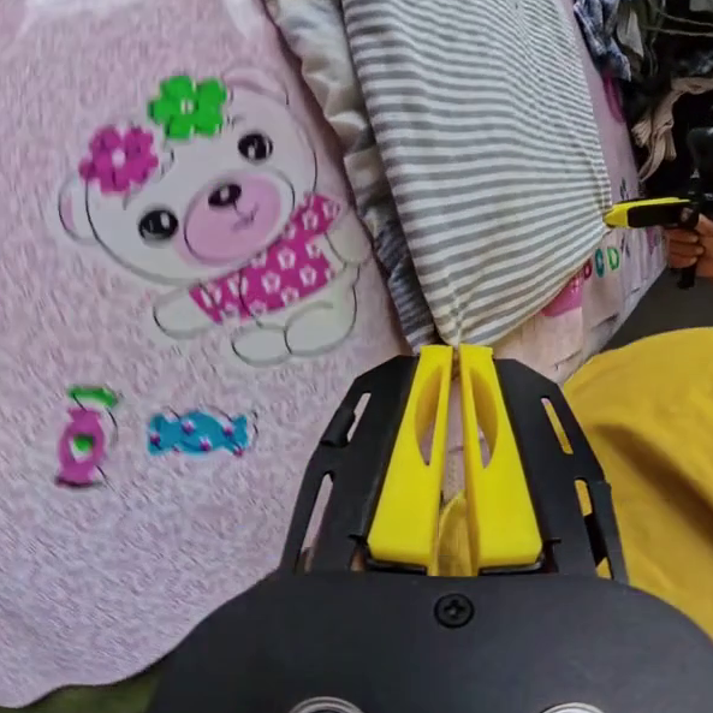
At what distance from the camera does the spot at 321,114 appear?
160 millimetres
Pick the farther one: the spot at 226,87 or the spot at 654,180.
the spot at 654,180
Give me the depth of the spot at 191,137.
130 millimetres
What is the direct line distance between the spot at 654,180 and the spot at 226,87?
1014 millimetres
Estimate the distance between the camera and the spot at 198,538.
154 millimetres
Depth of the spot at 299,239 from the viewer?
169 millimetres
